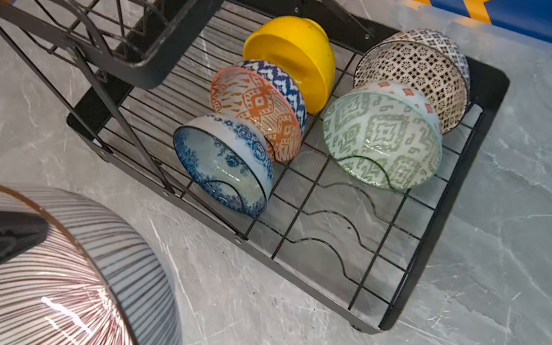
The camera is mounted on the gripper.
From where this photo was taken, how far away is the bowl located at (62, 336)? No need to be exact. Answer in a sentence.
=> The depth at the bowl located at (62, 336) is 15 centimeters.
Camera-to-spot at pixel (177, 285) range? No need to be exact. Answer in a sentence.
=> The range from the camera to the spot at pixel (177, 285) is 37 centimeters.
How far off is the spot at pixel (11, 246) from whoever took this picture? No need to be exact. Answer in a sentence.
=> The camera sees the spot at pixel (11, 246) at a depth of 13 centimeters.
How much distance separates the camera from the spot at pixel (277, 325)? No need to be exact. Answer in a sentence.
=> From where the picture was taken, the spot at pixel (277, 325) is about 35 centimeters away.
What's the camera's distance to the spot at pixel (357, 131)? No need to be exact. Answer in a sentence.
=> The z-distance from the camera to the spot at pixel (357, 131) is 41 centimeters.
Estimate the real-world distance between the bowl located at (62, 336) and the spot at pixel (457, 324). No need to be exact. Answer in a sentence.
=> In the real scene, the bowl located at (62, 336) and the spot at pixel (457, 324) are separated by 36 centimeters, point to point.
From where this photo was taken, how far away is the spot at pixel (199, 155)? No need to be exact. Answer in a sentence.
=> The z-distance from the camera to the spot at pixel (199, 155) is 39 centimeters.
